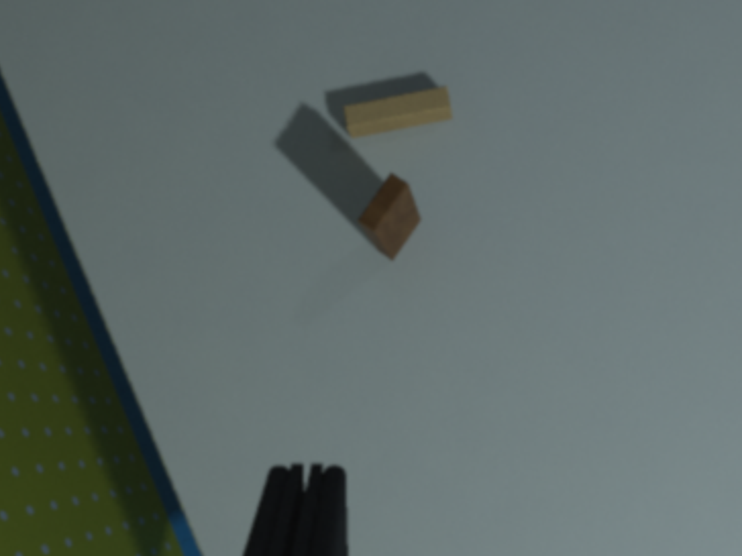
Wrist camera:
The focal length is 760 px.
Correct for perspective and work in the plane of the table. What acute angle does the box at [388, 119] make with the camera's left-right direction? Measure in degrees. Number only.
9
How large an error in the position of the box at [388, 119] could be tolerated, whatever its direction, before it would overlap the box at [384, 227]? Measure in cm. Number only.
4.8
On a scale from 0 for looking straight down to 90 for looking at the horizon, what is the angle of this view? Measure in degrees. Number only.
14
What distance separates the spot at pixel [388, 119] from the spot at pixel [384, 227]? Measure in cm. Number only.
8.4
